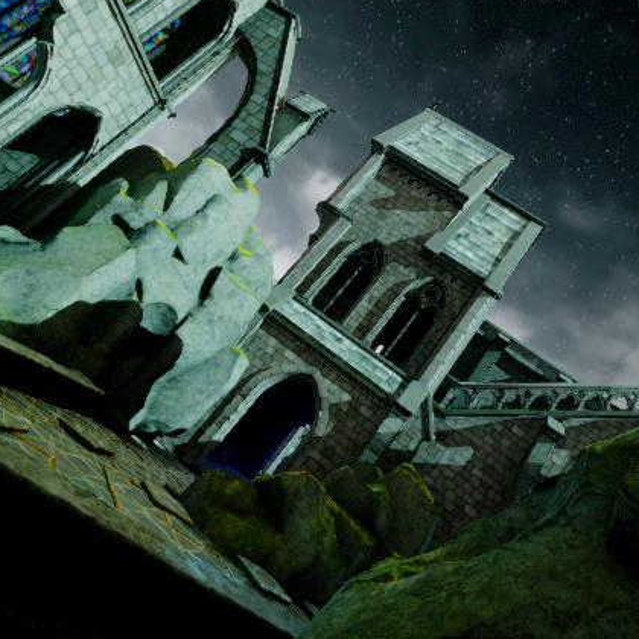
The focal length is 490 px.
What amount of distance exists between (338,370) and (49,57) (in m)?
13.3

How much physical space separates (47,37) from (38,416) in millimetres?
10721

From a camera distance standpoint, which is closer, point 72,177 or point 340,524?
point 340,524

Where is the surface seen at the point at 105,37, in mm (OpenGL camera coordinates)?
(-6373, 8520, -14917)

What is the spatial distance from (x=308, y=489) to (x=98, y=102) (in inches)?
537

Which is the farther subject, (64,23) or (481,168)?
(481,168)

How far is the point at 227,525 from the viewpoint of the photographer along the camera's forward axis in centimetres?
1087

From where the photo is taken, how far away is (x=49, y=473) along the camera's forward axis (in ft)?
17.1

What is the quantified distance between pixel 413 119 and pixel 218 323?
16494 mm

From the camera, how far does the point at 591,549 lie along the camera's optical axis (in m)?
4.02

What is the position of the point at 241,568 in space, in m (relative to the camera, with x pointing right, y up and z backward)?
(-1.51, -4.91, -10.04)

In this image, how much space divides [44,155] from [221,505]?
13518mm

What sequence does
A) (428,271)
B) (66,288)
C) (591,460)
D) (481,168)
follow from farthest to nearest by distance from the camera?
(481,168) > (428,271) > (66,288) > (591,460)

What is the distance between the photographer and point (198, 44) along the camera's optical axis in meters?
18.9

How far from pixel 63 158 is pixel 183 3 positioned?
665 cm

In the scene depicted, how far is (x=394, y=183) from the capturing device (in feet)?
74.4

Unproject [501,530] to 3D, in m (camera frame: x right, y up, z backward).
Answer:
(2.42, -2.78, -6.37)

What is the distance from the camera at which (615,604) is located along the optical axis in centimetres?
349

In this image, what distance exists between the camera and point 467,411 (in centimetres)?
1921

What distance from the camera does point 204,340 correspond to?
1563cm

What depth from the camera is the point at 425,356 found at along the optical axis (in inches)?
772

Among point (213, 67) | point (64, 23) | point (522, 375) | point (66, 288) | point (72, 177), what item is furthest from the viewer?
point (522, 375)

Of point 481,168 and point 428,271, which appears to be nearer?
point 428,271
